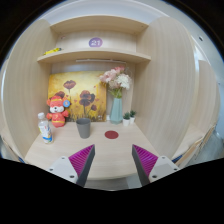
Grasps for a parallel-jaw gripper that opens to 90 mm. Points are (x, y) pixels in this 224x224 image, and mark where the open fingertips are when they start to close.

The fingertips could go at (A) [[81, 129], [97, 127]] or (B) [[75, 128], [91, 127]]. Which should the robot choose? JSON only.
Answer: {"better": "B", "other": "finger_hits_object"}

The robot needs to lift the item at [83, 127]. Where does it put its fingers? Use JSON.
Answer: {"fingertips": [[76, 129], [91, 127]]}

